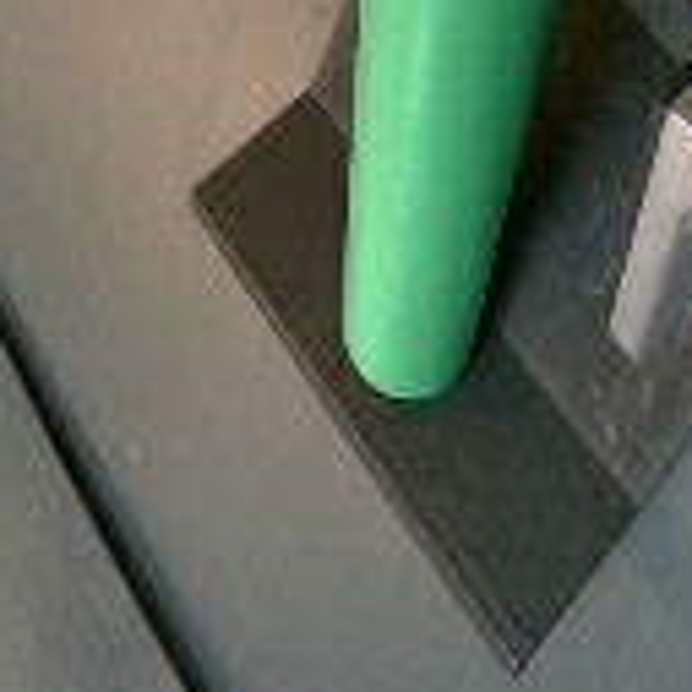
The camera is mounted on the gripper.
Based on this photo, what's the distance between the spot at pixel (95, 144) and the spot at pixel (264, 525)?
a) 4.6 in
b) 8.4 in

a) 4.6 in

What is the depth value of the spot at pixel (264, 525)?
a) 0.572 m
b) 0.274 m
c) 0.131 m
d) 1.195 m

b) 0.274 m

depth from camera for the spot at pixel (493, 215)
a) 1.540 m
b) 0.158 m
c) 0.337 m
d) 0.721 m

b) 0.158 m

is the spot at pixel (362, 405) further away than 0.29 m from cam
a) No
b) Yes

a) No

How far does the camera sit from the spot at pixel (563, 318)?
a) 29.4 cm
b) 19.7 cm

b) 19.7 cm

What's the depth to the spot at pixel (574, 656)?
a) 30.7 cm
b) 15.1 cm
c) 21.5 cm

c) 21.5 cm

